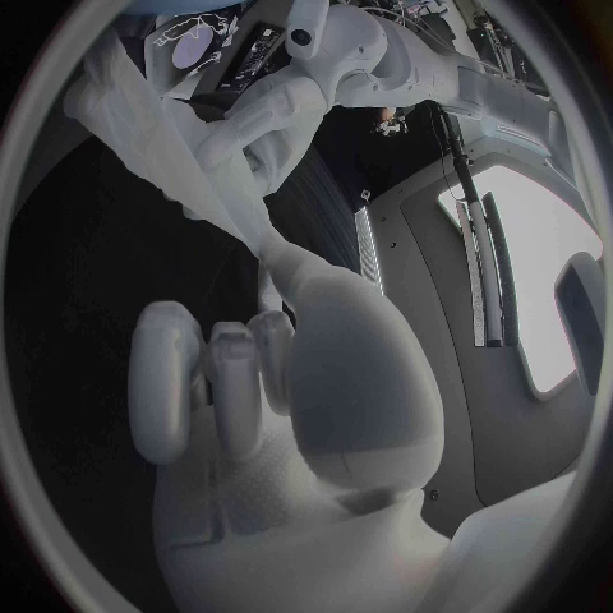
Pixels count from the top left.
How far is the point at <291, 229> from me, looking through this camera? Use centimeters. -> 107.0 centimeters.
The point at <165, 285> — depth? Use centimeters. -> 38.9 centimeters.
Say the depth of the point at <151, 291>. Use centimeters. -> 35.2 centimeters.
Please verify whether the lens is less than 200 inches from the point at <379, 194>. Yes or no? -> Yes.
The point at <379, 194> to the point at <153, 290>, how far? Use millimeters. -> 3043 millimeters.
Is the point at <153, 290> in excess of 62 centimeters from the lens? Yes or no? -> No.
